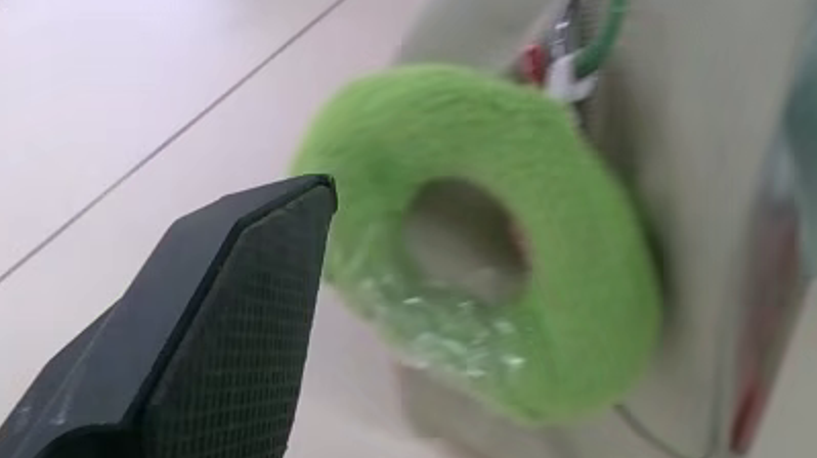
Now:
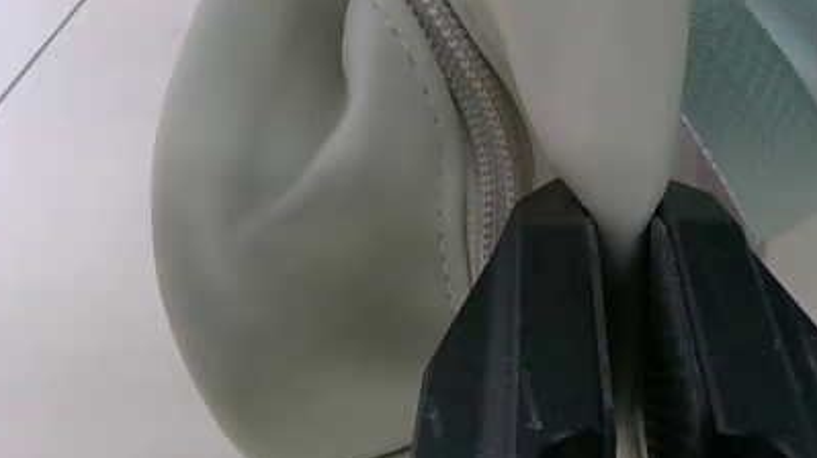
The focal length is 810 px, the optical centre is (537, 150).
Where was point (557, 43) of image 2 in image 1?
[675, 67]
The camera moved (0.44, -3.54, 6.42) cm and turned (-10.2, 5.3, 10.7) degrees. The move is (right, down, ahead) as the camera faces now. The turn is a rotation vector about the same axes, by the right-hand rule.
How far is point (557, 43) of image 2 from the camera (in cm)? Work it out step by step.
In image 1: (675, 67)
Lens distortion: small
Corrected for the turn = (675, 67) rotated by (10.2, -5.3, -10.7) degrees = (571, -99)
Disparity in y = -99 - 43 = -142 px
Pixels from centre = -99 - 150 = -249 px
Depth = (focal length × move down - pixels from centre × move ahead) / disparity = (810 × (-3.54) - (-249) × 6.42) / (-142) = (-2867.4 - (-1598.58)) / (-142) = -1268.82 / (-142) = 8.9 cm
